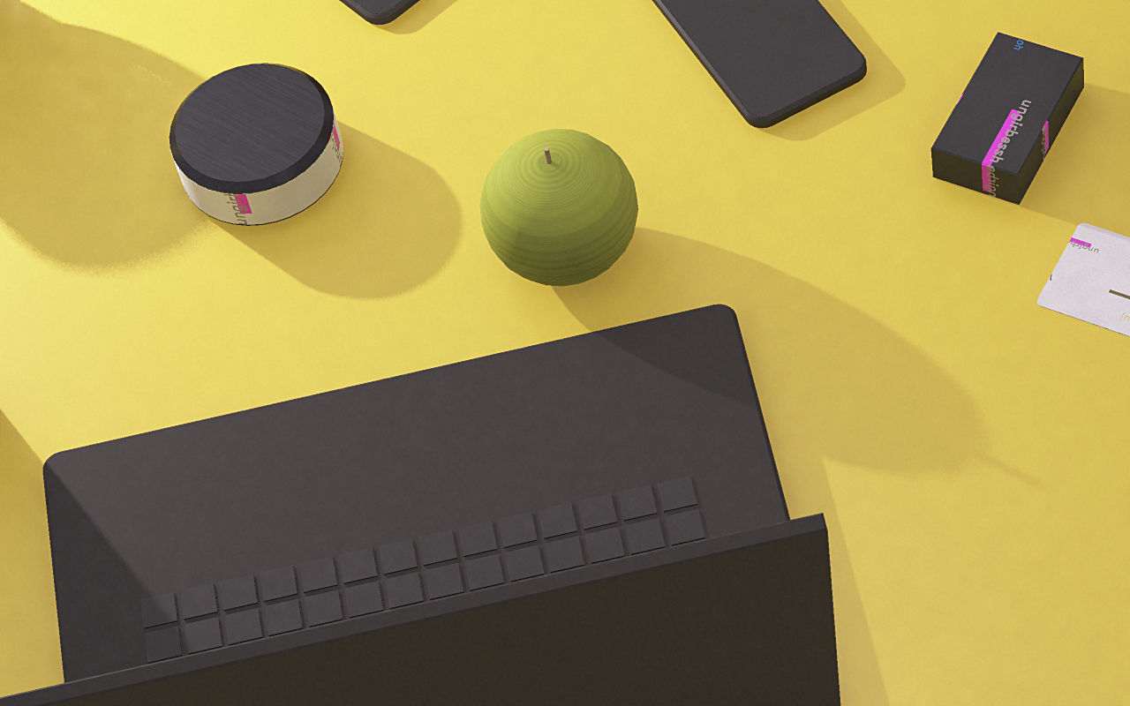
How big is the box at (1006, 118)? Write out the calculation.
Physical span ≈ 8.4 cm
Endpoints: (968, 188), (1046, 47)
Span in the image = √((1046 - 968)² + (188 - 47)²) = 161 px
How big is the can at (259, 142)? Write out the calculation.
Physical span ≈ 8.4 cm
Endpoints: (177, 170), (335, 117)
Span in the image = √((335 - 177)² + (170 - 117)²) = 167 px
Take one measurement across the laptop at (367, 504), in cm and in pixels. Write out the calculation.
Physical span ≈ 35.4 cm
Endpoints: (46, 504), (786, 504)
Span in the image = 786 - 46 = 740 px
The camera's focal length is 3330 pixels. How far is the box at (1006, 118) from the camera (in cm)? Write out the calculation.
Distance from the camera = focal length · physical span / span in the image = 3330 · 8.4 / 161 = 173.7 cm
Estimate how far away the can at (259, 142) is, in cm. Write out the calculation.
Distance from the camera = focal length · physical span / span in the image = 3330 · 8.4 / 167 = 167.5 cm
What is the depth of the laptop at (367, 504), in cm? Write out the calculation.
Distance from the camera = focal length · physical span / span in the image = 3330 · 35.4 / 740 = 159.3 cm
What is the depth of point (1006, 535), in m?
1.525
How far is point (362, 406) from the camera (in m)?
1.600
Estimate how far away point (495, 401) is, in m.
1.591
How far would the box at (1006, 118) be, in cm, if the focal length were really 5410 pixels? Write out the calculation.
Distance from the camera = focal length · physical span / span in the image = 5410 · 8.4 / 161 = 282.3 cm
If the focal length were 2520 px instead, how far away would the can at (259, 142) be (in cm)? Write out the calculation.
Distance from the camera = focal length · physical span / span in the image = 2520 · 8.4 / 167 = 126.8 cm
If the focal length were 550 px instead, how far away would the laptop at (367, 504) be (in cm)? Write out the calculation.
Distance from the camera = focal length · physical span / span in the image = 550 · 35.4 / 740 = 26.3 cm
